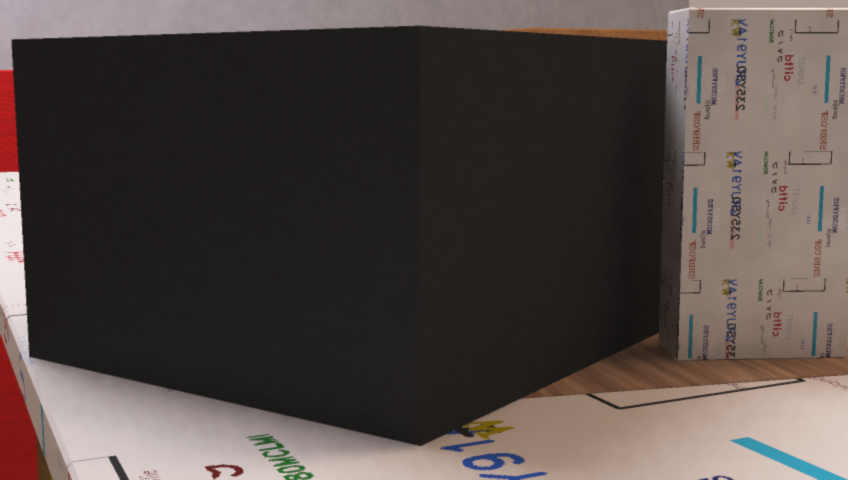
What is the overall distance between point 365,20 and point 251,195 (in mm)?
3477

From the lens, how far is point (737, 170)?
0.576 m

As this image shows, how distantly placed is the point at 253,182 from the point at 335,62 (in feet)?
0.232

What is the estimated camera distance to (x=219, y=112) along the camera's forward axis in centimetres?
49.8

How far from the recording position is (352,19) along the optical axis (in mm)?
3839

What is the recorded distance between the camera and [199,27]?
3.367 m

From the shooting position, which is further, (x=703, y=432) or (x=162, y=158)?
(x=162, y=158)

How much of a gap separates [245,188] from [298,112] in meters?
0.047

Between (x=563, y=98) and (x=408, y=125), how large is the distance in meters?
0.121

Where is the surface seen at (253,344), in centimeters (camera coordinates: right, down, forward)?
(-7.7, 4.7, 50.4)

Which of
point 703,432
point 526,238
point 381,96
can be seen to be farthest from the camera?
point 526,238

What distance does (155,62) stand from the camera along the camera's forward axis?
0.518m

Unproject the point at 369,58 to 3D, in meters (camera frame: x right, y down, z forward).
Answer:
(-0.022, -0.073, 0.447)

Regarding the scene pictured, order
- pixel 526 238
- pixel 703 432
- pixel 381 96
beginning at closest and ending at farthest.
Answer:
pixel 381 96, pixel 703 432, pixel 526 238

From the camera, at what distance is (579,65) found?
21.41 inches

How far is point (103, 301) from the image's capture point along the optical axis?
1.840 feet

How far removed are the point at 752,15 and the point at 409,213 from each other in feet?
0.771

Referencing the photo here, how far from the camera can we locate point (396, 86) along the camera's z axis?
0.441m

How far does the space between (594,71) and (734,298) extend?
143 mm

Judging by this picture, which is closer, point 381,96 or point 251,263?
point 381,96

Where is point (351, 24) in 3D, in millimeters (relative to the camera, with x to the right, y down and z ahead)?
(-251, -746, 3838)

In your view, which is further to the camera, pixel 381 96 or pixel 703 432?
pixel 703 432

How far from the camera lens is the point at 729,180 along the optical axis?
57.7 cm
